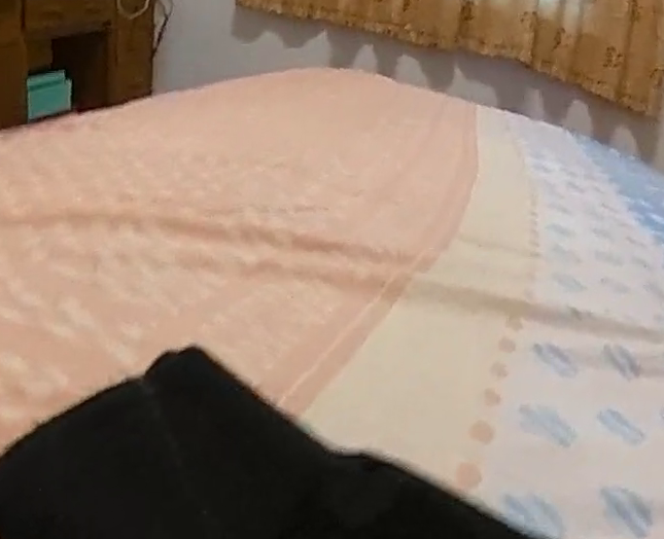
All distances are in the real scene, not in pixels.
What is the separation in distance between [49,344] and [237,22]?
2.317 meters

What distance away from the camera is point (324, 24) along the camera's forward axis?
224.0 centimetres

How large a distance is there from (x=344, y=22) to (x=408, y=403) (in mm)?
2125

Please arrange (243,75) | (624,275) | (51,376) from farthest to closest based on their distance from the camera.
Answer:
(243,75) → (624,275) → (51,376)

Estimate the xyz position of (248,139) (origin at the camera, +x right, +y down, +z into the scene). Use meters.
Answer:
(-0.074, -0.126, 0.597)

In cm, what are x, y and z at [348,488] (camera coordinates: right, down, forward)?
(0.5, 5.1, 14.3)

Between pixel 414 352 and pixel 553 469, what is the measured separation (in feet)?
0.280

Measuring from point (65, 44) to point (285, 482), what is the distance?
90.54 inches

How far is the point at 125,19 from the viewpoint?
2.092 m

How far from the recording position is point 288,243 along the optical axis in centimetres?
36.4

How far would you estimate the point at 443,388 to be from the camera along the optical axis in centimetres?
27.2

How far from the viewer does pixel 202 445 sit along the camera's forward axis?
5.45 inches

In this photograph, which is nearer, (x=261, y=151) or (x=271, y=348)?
(x=271, y=348)

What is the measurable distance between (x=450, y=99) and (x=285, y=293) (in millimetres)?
1140

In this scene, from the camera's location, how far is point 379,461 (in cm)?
15.7

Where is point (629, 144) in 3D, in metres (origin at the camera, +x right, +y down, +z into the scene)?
(1.093, -0.509, 2.097)

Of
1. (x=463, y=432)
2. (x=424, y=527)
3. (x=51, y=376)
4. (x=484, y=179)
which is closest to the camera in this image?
(x=424, y=527)

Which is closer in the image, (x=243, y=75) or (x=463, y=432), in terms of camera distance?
(x=463, y=432)

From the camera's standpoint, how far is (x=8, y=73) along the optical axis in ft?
5.242

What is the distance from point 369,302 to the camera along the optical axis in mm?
326

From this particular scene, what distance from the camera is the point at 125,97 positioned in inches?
87.25

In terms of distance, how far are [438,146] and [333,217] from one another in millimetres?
399

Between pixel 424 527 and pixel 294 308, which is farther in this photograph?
pixel 294 308
